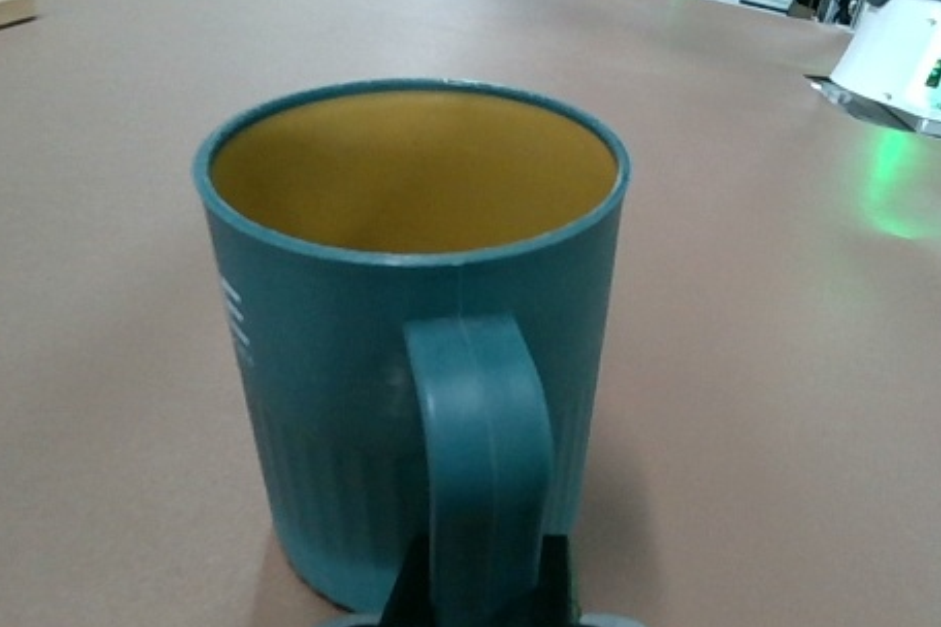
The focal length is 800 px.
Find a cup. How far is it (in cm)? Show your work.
Pixel: (413, 232)
Opposite edges: (344, 605), (425, 81)
Size in the image = sqrt((425 - 344)^2 + (605 - 81)^2) = 530 px
True size ≈ 11.2 cm
Distance = focal length * true size / size in the image = 800 * 11.2 / 530 = 16.9 cm
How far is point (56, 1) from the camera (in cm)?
57.0
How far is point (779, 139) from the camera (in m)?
0.635
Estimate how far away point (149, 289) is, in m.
0.270
